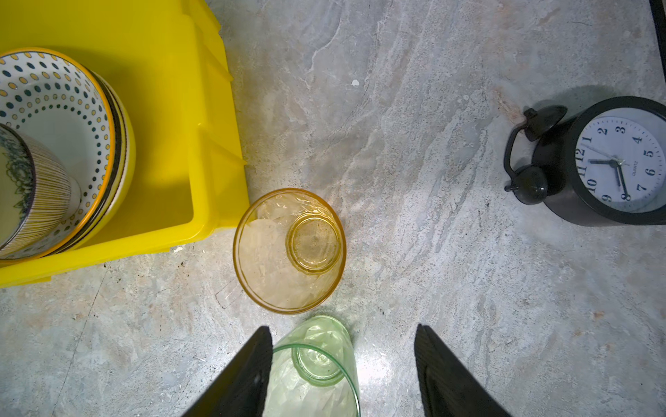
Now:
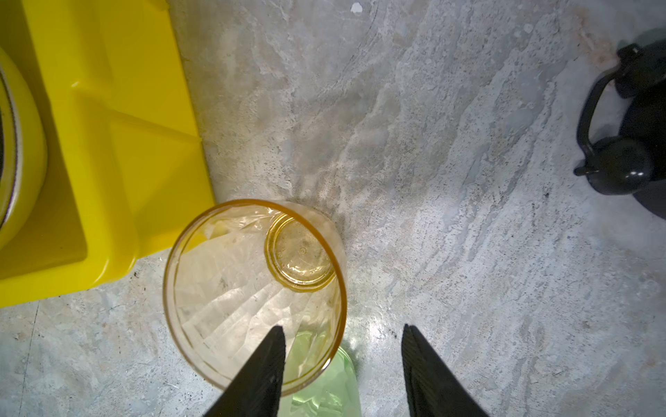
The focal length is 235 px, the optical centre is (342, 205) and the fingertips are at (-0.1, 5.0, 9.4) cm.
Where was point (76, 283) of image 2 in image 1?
[178, 237]
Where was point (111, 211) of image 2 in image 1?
[209, 194]
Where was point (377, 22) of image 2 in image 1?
[368, 91]
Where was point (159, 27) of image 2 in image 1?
[226, 91]
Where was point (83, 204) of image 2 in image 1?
[195, 187]
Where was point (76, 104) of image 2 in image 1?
[198, 135]
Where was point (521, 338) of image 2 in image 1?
[478, 313]
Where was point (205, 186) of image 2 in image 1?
[245, 196]
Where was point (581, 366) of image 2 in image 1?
[526, 336]
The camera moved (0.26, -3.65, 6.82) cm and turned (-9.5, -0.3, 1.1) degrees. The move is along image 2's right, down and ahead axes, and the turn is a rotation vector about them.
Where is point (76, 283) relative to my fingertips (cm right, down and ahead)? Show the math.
Same point in image 1: (178, 237)
Lens distortion: small
Without the rotation = (178, 237) rotated by (9.5, 0.3, -1.1) degrees = (182, 201)
Shift in x = 182 - 76 = 106 px
Pixels from centre = 182 - 342 = -160 px
Depth = (focal length * move right - pixels from centre * move ahead) / shift = (235 * 0.26 - (-160) * 6.82) / 106 = (61.1 - (-1091.2)) / 106 = 1152.3 / 106 = 10.9 cm
Right of the camera: about -12.4 cm
Down from the camera: about 3.3 cm
Offset = (right, down, depth) - fingertips = (-12.4, 3.3, 10.9) - (-0.1, 5.0, 9.4) = (-12.3, -1.7, 1.5) cm
Would closing now pinch that exact spot? no
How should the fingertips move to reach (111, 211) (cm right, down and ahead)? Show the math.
Same point in image 1: (209, 194)
Lens distortion: small
Without the rotation = (209, 194) rotated by (9.5, 0.3, -1.1) degrees = (207, 157)
Shift in x = 207 - 111 = 96 px
Pixels from centre = 207 - 342 = -135 px
Depth = (focal length * move right - pixels from centre * move ahead) / shift = (235 * 0.26 - (-135) * 6.82) / 96 = (61.1 - (-920.7)) / 96 = 981.8 / 96 = 10.2 cm
Right of the camera = (x - centre x) * depth / focal length = (111 - 342) * 10.2 / 235 = -10.0 cm
Down from the camera = (y - centre y) * depth / focal length = (211 - 205) * 10.2 / 235 = 0.3 cm
Offset = (right, down, depth) - fingertips = (-10.0, 0.3, 10.2) - (-0.1, 5.0, 9.4) = (-9.9, -4.7, 0.8) cm
Would closing now pinch that exact spot? no
